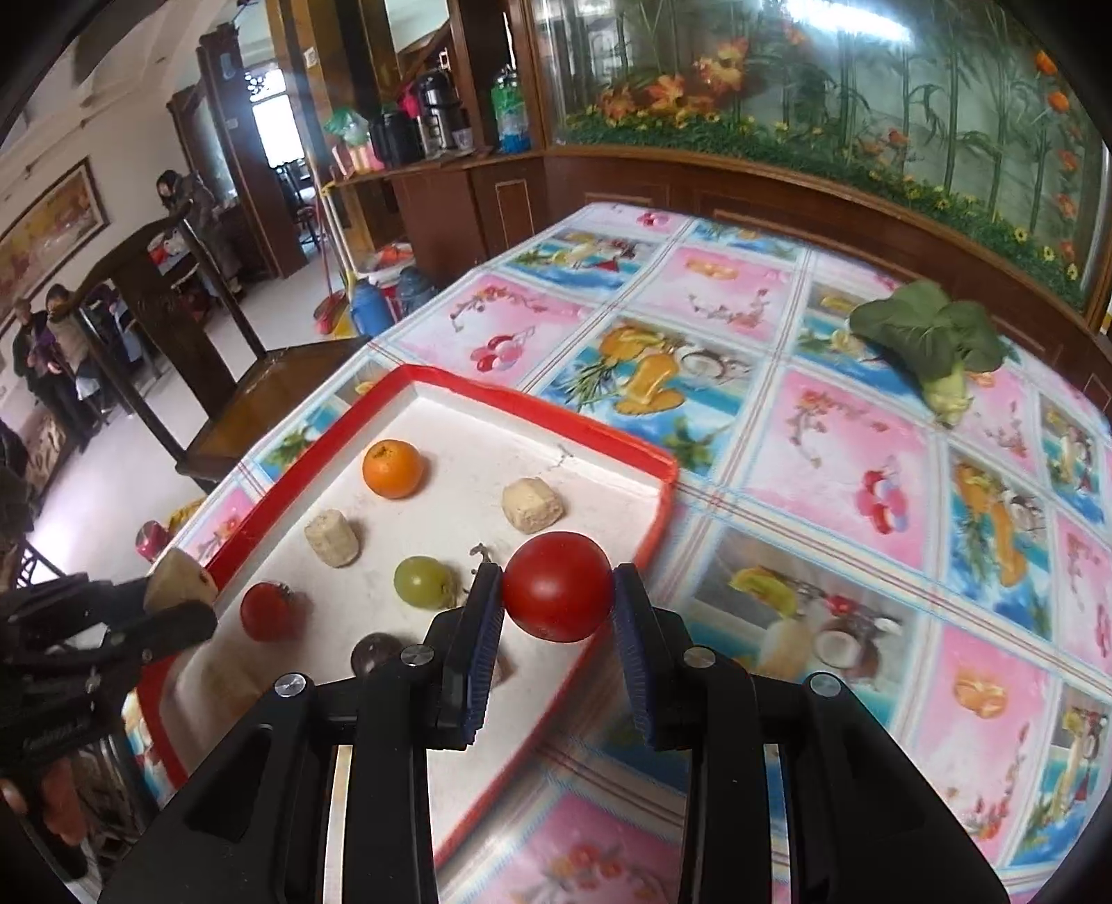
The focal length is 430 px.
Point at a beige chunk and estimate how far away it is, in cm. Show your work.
Pixel: (530, 506)
Edges: (506, 516), (554, 492)
Span in the image = √((554 − 506)² + (516 − 492)²) = 54 px
Actual span ≈ 2.5 cm
Distance = focal length × actual span ÷ span in the image = 430 × 2.5 ÷ 54 = 19.9 cm
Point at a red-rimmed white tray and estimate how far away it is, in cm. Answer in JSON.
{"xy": [480, 437], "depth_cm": 25.7}
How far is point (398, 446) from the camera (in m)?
0.223
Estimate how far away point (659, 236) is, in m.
0.412
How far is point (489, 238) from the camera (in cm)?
128.8
